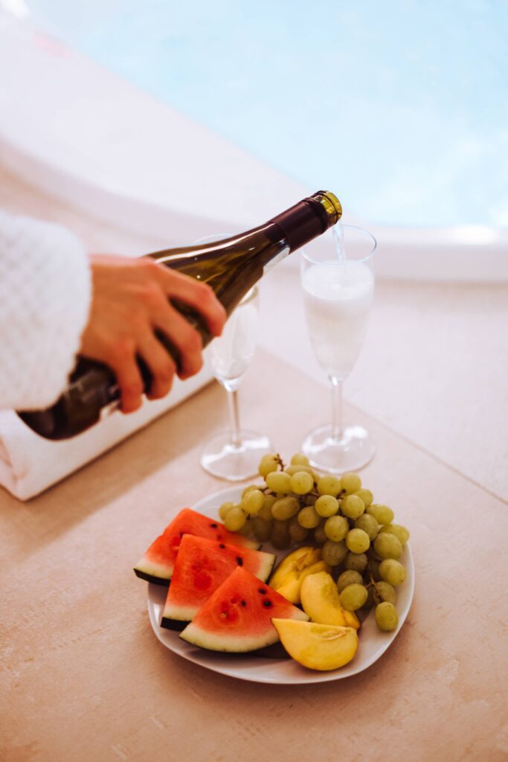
Do you know how wide the green glass bottle at <208, 268> is? Measure in meters. Just the number.
0.079
narrower than 0.13 m, the white plate at <278, 665>? (yes/no)
no
Before I do anything, I need to know how wide the yellow peach wedge at <317, 643> is. Measure in meters. Just the number.
0.036
Which object is longer along its longest side, the champagne flute at <338, 336> or the green glass bottle at <208, 268>?
green glass bottle
Which one is deeper in the image, the white plate at <278, 665> or the champagne flute at <338, 336>?
champagne flute
How long is the yellow peach wedge at <317, 643> from one end to the other? Measure in meters. Just the number.
0.069
